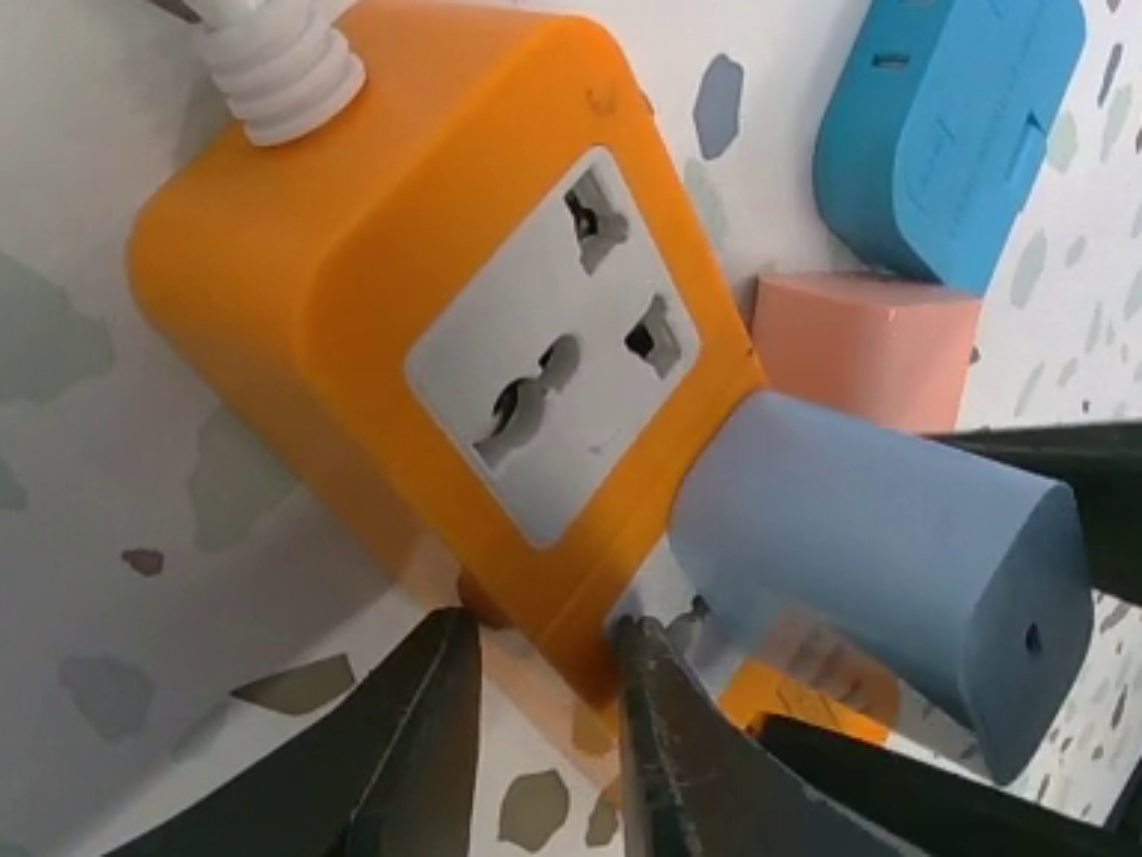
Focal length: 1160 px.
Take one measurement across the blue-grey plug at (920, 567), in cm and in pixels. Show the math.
Physical size ~ 5.4 cm
Endpoints: (711, 446), (1082, 661)
Size in pixels = sqrt((1082 - 711)**2 + (661 - 446)**2) = 429 px
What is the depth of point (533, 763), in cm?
19.2
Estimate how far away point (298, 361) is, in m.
0.10
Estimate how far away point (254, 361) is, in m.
0.11
